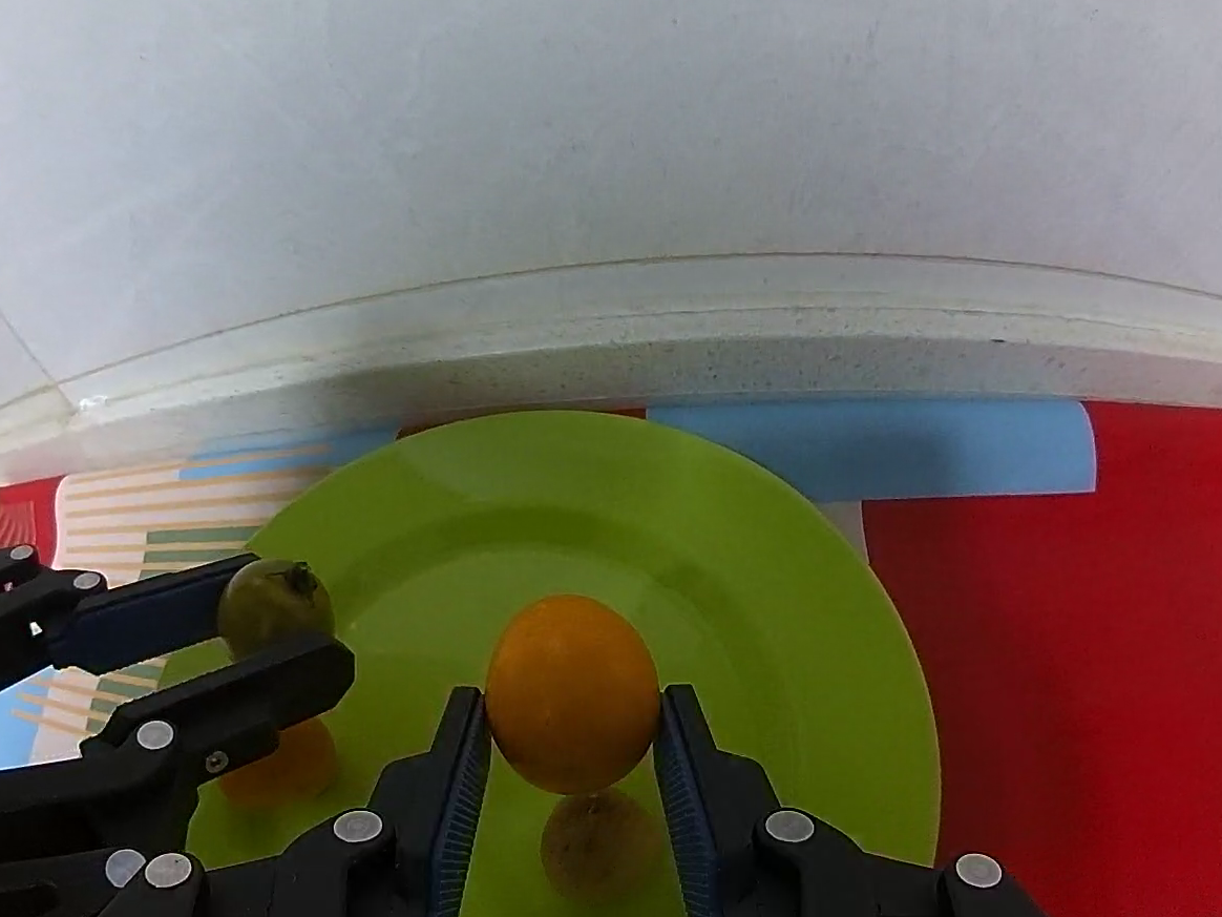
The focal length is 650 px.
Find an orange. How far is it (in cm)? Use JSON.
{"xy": [570, 678], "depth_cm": 10.4}
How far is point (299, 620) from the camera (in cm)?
13.1
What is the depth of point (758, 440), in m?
0.19
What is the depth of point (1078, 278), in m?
0.15
